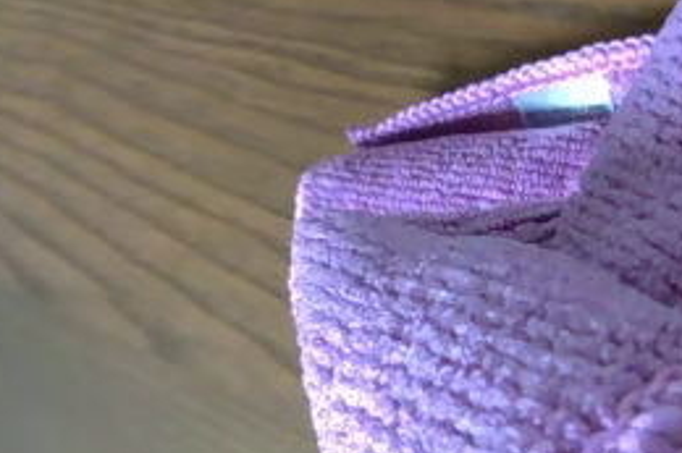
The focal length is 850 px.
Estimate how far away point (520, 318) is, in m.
0.077
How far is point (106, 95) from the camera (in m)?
0.268
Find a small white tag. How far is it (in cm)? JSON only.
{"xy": [567, 100], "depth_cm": 15.2}
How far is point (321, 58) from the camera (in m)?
0.207
